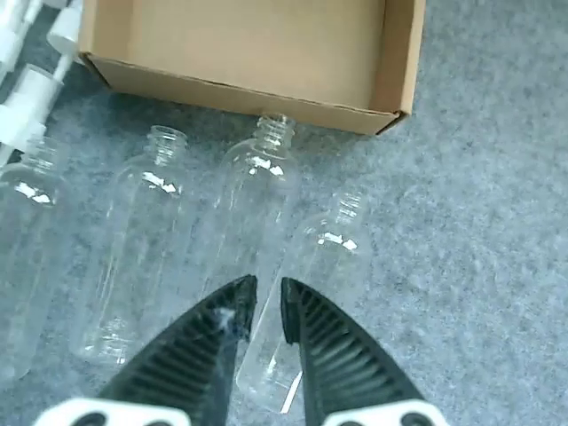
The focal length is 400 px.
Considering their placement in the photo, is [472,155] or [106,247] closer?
[106,247]

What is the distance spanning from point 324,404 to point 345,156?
0.169 meters

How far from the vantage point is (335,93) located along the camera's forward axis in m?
0.231

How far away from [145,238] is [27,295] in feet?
0.212

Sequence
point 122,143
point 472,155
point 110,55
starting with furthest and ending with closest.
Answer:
point 472,155, point 122,143, point 110,55

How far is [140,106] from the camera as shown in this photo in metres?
0.219

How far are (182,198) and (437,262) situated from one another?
0.495 feet

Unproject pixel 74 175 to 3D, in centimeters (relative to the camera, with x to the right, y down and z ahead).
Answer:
(-11.6, -2.0, 21.2)

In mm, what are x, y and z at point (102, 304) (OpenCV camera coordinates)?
(-100, 48, 210)

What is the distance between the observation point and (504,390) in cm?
23.6

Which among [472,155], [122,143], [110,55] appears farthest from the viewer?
[472,155]

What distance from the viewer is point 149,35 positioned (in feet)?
0.719

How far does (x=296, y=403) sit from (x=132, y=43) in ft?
0.707

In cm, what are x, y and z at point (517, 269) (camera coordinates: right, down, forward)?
(13.4, 3.4, 24.1)

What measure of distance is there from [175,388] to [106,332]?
15.0cm

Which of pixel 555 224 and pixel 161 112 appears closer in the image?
pixel 161 112

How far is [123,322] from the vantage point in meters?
0.211

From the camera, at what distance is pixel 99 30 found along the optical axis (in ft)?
0.593

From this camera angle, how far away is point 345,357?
0.303ft

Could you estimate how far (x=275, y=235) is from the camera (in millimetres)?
224

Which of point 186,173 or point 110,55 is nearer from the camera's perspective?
point 110,55

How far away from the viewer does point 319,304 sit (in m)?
0.114

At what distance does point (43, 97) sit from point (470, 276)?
0.821ft
